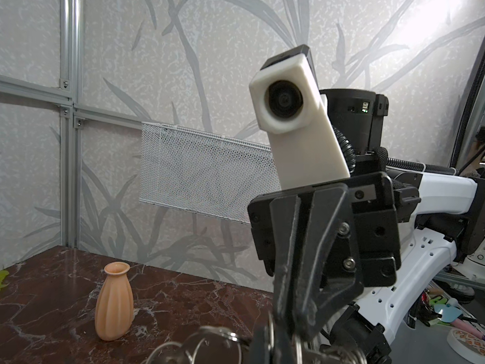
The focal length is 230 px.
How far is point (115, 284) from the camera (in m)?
0.408
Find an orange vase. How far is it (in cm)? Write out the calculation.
Location: (113, 318)
Opposite edges: (114, 262), (114, 339)
Size in pixels = 339 - 262 = 77 px
Actual size ≈ 13.1 cm
Depth = focal length × actual size / size in pixels = 230 × 13.1 / 77 = 39.1 cm
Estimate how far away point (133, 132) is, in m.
0.657
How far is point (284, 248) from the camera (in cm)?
12.1
